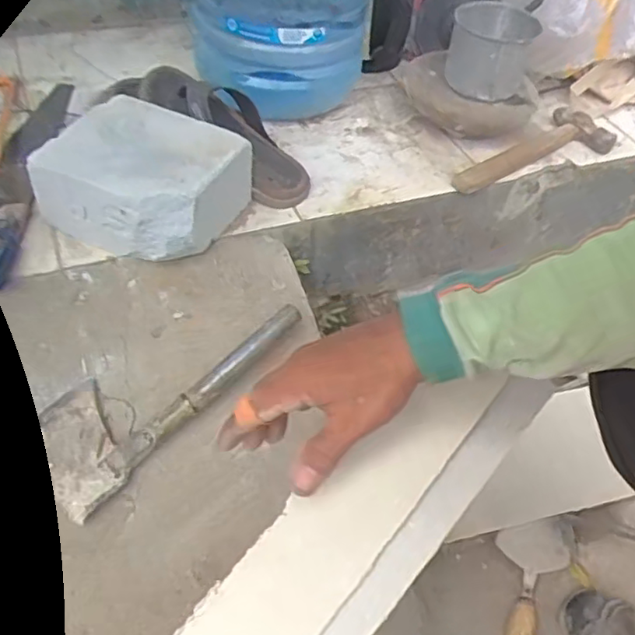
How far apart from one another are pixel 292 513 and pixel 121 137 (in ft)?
1.655

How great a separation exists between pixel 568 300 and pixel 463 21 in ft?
2.289

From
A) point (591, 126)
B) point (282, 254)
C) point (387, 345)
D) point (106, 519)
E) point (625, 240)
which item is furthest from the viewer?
point (591, 126)

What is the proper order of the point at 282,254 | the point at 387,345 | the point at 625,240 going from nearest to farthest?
the point at 625,240 < the point at 387,345 < the point at 282,254

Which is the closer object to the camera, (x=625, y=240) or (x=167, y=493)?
(x=625, y=240)

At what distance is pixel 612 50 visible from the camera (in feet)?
3.232

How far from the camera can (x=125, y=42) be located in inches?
43.18

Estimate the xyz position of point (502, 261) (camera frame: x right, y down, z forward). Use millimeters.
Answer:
(307, -92, 1039)

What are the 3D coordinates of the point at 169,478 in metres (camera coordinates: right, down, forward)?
(-0.154, 0.168, 0.651)

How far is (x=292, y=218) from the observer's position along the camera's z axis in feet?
2.694

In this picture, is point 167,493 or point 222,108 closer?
point 167,493

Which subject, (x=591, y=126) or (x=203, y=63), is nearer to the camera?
(x=203, y=63)

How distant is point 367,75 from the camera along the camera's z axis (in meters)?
1.078

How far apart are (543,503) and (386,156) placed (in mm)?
529

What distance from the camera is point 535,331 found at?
39.5 centimetres

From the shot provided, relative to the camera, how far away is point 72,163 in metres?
0.695

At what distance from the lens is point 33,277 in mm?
709

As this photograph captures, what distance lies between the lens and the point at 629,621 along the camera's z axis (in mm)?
703

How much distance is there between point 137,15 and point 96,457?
842 mm

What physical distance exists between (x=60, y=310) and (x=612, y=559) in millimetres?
730

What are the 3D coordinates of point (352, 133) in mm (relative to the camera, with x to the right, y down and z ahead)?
(55, -284, 964)

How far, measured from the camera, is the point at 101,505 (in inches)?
24.52

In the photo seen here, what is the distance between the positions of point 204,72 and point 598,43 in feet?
2.033
